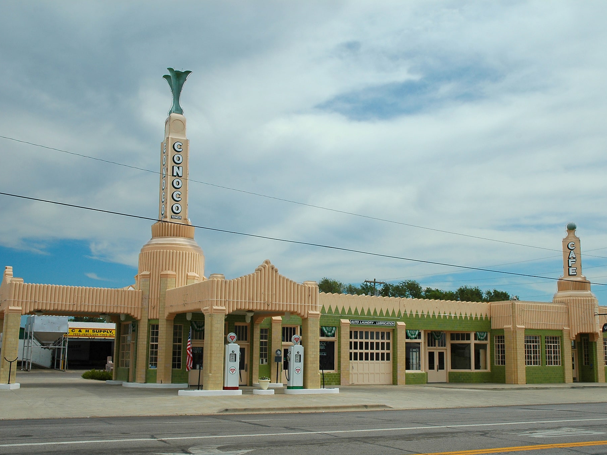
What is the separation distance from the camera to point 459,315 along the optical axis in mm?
35373

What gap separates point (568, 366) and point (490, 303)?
5822 millimetres

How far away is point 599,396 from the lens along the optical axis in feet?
86.3

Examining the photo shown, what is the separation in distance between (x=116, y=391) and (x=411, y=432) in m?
15.8

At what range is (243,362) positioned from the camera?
28.9 m

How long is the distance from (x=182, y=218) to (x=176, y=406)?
544 inches

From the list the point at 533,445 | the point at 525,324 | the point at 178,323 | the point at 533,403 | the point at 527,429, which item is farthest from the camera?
the point at 525,324

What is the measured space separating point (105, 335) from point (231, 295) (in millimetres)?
32750

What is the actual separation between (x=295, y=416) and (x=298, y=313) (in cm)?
848

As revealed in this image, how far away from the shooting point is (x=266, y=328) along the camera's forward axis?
29671 mm

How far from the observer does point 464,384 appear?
32911mm

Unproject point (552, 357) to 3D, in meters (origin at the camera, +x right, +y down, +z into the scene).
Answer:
(14.75, 7.70, 36.15)

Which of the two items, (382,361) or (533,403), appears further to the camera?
(382,361)

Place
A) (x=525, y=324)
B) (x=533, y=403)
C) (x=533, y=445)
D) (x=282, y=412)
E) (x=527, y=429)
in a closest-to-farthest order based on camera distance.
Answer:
1. (x=533, y=445)
2. (x=527, y=429)
3. (x=282, y=412)
4. (x=533, y=403)
5. (x=525, y=324)

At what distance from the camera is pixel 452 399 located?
2318cm

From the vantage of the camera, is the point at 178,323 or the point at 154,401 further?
the point at 178,323

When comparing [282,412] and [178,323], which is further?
[178,323]

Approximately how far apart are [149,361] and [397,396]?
11450 millimetres

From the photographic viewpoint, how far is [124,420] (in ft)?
50.1

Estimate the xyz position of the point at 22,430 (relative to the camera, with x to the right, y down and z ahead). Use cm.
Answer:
(-578, 419, 1282)

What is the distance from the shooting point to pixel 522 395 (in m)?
26.7

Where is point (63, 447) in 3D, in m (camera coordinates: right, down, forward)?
(-4.00, 3.67, 10.34)

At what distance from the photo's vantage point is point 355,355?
1270 inches
